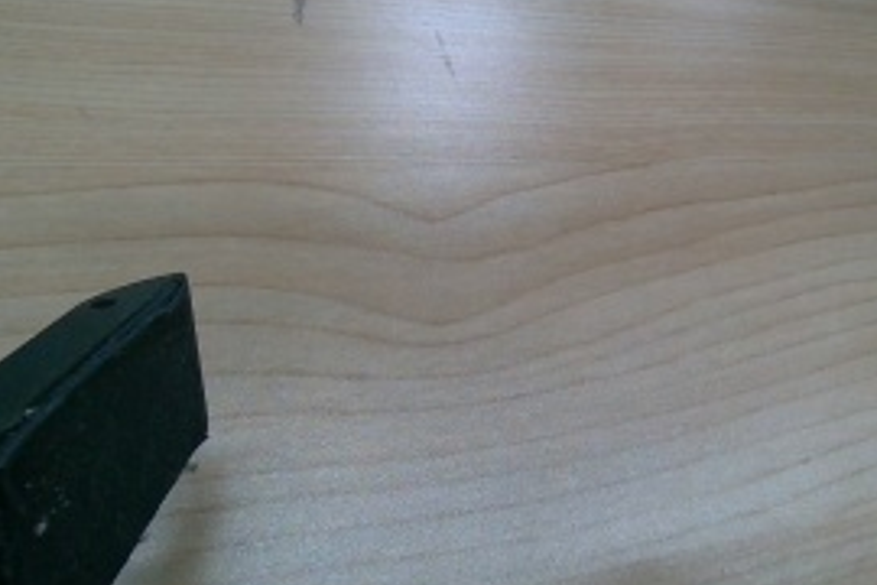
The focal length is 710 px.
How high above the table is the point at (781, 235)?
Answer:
0.0 cm
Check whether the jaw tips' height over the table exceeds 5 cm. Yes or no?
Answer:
No
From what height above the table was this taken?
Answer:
10.9 cm
